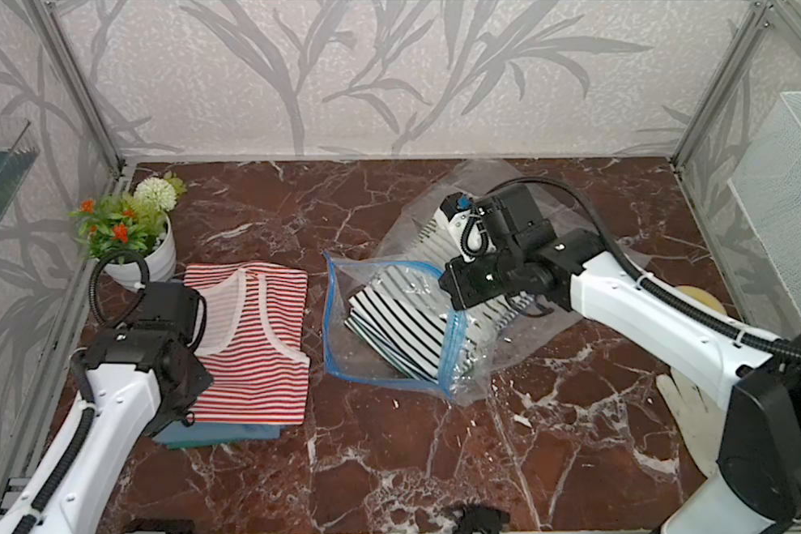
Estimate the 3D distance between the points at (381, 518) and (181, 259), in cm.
55.3
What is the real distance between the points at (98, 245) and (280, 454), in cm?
41.9
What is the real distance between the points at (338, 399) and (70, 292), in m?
0.548
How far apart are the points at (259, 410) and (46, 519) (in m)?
0.434
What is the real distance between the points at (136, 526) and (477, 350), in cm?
53.0
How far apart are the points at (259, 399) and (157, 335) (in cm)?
32.2
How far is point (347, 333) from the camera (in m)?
0.974
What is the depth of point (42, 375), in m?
0.991
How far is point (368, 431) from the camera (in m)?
0.881
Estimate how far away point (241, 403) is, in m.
0.854
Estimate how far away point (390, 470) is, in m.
0.847
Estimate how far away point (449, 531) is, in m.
0.791
